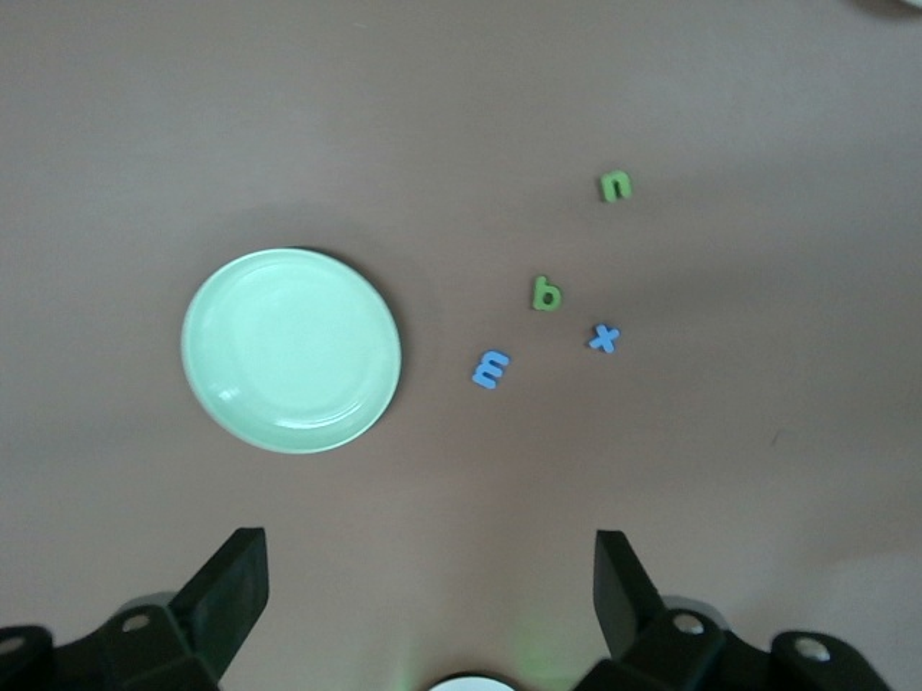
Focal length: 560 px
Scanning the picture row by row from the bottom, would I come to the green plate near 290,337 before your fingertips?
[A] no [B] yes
A
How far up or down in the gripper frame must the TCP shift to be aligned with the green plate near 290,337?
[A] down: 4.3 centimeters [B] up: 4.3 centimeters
B
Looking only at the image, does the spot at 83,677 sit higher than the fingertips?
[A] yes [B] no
B
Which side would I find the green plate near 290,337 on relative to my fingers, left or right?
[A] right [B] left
B
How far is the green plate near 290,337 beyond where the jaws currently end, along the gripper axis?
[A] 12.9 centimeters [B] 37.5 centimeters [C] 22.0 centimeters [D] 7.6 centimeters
B
